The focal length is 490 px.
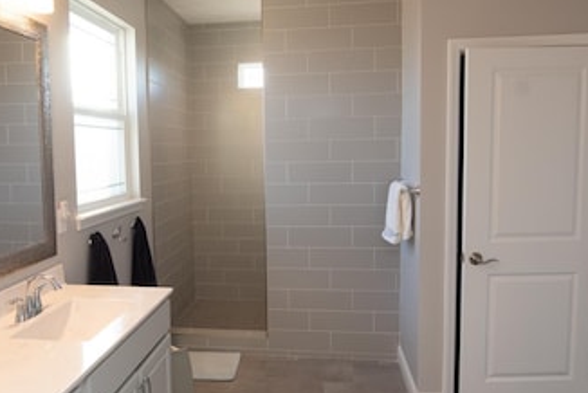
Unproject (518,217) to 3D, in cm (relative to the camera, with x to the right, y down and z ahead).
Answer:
(115, 10, 269)

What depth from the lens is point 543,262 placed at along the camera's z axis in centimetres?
272

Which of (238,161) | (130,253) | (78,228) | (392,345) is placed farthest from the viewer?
(238,161)

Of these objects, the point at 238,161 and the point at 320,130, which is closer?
the point at 320,130

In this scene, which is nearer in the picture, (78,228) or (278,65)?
(78,228)

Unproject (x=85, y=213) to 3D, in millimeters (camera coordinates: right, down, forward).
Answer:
(-1101, 88, 2507)

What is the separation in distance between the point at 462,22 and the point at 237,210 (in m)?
2.56

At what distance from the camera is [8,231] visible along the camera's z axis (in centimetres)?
186

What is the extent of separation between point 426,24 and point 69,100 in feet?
6.10

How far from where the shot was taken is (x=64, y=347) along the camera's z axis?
1.58 meters

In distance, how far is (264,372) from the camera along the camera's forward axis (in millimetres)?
3333

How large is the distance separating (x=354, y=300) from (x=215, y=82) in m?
2.26

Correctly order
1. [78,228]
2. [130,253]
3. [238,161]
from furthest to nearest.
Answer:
[238,161], [130,253], [78,228]

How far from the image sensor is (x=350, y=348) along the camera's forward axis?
356 centimetres

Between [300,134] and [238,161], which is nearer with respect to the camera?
[300,134]

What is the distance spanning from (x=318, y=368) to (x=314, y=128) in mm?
1632

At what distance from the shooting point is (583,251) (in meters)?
2.72

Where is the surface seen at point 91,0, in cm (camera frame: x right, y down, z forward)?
(-109, -104, 252)

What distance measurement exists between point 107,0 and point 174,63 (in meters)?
1.27

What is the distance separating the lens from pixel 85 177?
2.66 metres

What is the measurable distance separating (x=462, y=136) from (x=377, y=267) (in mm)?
1192

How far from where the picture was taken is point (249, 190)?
4.48m

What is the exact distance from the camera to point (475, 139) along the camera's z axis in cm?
262
